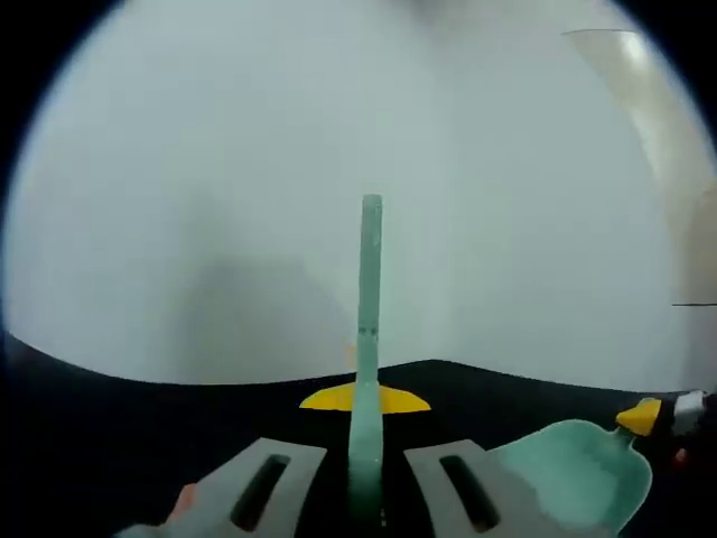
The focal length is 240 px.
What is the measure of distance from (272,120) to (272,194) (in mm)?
143

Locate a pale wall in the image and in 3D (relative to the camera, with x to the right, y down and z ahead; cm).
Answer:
(224, 179), at (-21.3, -14.4, 28.7)

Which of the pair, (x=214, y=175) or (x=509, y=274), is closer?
(x=214, y=175)

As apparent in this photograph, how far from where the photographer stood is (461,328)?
494mm

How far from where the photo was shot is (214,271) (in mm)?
289

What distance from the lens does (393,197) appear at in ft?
1.621

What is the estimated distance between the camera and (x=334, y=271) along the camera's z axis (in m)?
0.411

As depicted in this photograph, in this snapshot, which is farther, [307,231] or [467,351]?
[467,351]

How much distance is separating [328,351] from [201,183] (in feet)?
1.157

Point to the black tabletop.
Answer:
[112,437]

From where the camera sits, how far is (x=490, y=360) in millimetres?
423

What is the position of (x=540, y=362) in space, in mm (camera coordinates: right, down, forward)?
(325, 162, 332)

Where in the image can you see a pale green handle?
(368, 314)

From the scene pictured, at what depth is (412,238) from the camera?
0.529 meters

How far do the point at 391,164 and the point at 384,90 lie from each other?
9.24 inches

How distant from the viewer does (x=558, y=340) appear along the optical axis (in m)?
0.310

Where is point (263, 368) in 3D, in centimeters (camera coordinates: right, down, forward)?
(-16.5, 14.8, 33.3)

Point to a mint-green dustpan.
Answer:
[577,482]

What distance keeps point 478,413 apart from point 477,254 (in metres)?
0.337

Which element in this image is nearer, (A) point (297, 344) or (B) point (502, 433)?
(B) point (502, 433)

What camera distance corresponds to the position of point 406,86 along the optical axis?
1.723 ft
